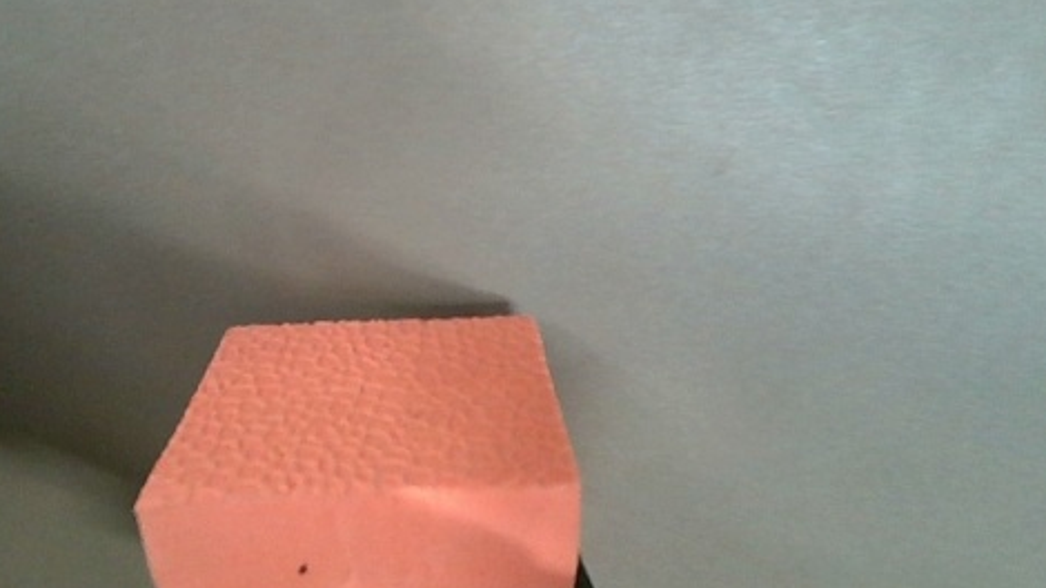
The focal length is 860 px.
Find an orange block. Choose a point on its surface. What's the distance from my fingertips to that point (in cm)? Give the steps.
Where the fingertips would meet: pixel (386, 553), depth ≈ 16.4 cm
Orange block: pixel (361, 502), depth ≈ 11.2 cm
Ahead = object depth - fingertip depth = 11.2 - 16.4 = -5.2 cm
Right of the fingertips ≈ 0.0 cm
Down from the fingertips ≈ -2.6 cm
Total distance = sqrt(ahead^2 + right^2 + down^2) = sqrt((-5.2)^2 + 0.0^2 + (-2.6)^2) = 5.8 cm
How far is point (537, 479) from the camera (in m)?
0.11
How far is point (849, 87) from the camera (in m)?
0.16
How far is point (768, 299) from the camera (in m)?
0.17
